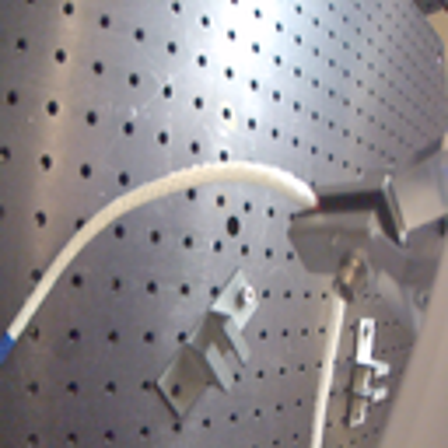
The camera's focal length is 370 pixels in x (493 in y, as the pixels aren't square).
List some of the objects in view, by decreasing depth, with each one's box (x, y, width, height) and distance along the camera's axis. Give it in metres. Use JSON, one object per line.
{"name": "metal bracket", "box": [350, 318, 38, 109], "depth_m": 0.362}
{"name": "metal bracket", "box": [158, 270, 101, 146], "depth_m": 0.231}

